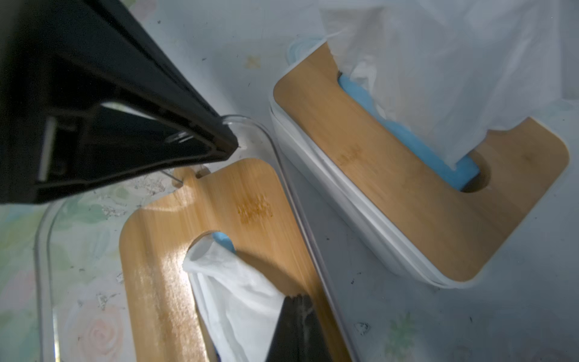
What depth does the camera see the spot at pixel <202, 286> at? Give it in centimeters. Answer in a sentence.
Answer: The spot at pixel <202, 286> is at a depth of 11.5 cm.
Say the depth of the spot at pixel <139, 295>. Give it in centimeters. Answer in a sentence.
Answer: Measured from the camera, the spot at pixel <139, 295> is 12.2 cm away.
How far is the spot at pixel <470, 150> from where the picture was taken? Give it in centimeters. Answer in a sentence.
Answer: From where the picture was taken, the spot at pixel <470, 150> is about 13.0 cm away.
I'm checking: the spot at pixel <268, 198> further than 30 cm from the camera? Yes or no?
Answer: No.
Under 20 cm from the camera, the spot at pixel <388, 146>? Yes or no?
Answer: Yes.
